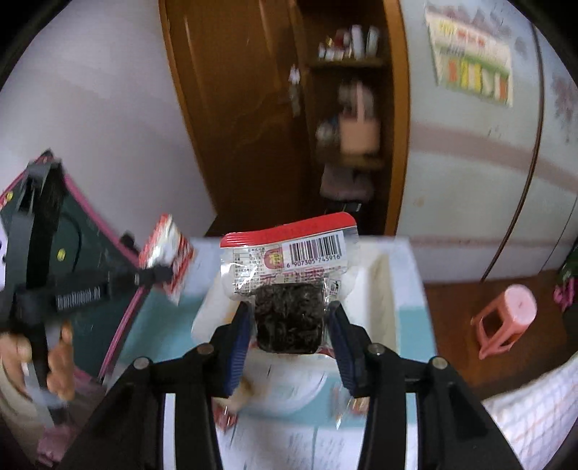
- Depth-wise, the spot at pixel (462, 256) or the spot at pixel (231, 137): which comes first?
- The spot at pixel (462, 256)
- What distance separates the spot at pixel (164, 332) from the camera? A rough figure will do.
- 0.42 m
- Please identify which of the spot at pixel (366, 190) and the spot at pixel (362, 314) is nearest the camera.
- The spot at pixel (362, 314)
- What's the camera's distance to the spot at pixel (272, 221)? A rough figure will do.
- 1.84 m
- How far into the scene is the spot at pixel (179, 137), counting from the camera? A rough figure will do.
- 1.27 m
